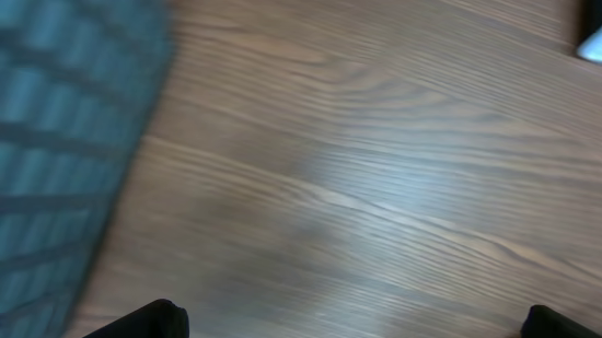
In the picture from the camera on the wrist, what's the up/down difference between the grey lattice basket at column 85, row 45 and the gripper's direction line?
Looks like 6.1 cm up.

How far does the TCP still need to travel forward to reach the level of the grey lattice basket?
13.6 cm more.

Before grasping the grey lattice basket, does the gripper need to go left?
Yes.

